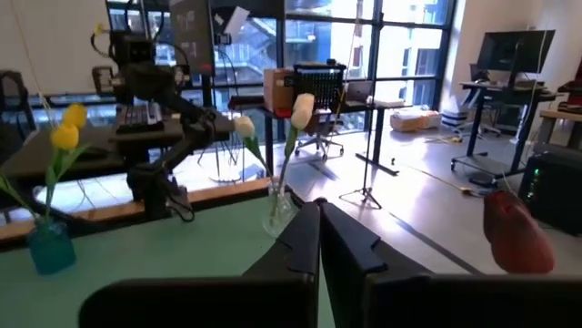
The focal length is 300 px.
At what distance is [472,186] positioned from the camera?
10.077ft

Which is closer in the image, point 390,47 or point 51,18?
point 51,18

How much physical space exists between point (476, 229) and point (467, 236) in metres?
0.164

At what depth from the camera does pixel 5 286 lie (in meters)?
0.543

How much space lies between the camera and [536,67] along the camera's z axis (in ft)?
8.913

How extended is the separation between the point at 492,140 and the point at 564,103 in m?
1.774

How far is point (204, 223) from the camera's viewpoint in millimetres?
748

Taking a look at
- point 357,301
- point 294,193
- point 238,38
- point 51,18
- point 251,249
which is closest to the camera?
point 357,301

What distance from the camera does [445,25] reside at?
479.3 centimetres

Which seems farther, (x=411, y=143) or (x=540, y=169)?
(x=411, y=143)

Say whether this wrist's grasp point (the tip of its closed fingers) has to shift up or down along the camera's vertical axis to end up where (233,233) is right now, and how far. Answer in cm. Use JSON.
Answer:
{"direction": "down", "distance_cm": 14.8}

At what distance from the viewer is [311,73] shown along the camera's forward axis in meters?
2.399

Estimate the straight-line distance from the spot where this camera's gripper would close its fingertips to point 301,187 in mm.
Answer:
2879

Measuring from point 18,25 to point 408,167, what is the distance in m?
3.843

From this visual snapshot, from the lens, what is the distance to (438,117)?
4.909 metres

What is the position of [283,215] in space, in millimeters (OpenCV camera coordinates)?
(-32, 121, 697)

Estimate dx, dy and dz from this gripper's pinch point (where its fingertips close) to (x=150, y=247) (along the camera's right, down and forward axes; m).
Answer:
(-0.337, 0.167, 0.545)

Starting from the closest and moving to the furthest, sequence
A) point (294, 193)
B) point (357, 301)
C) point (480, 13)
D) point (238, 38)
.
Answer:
point (357, 301) < point (294, 193) < point (238, 38) < point (480, 13)

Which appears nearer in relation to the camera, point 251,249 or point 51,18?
point 251,249

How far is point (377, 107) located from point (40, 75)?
2.909m

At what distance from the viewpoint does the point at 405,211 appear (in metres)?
2.601

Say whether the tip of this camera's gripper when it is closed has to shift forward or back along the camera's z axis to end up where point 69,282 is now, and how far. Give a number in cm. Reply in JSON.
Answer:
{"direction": "forward", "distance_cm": 44.2}

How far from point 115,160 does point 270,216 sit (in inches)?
25.82

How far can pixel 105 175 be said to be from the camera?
99.2 centimetres

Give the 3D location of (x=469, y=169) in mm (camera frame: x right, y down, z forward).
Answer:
(2038, 68, 3463)

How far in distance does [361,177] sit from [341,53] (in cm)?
194.9

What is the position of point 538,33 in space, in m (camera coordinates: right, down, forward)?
(2.171, -1.173, 2.625)
